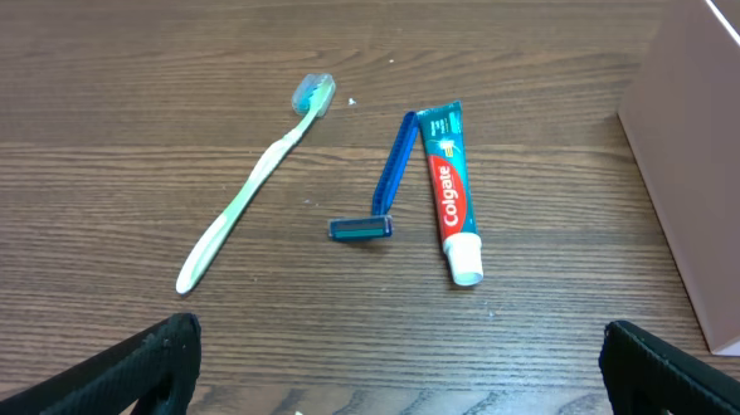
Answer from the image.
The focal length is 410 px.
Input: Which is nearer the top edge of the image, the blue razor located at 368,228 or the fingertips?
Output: the blue razor located at 368,228
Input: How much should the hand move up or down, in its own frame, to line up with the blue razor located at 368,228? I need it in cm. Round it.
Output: down: 5 cm
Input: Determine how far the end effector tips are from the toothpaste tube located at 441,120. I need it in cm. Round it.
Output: 22 cm
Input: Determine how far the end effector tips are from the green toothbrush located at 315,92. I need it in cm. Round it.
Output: 25 cm
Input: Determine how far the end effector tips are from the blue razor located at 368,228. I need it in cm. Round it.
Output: 15 cm
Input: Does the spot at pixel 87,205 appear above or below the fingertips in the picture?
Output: above
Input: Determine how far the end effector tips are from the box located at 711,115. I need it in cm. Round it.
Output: 21 cm
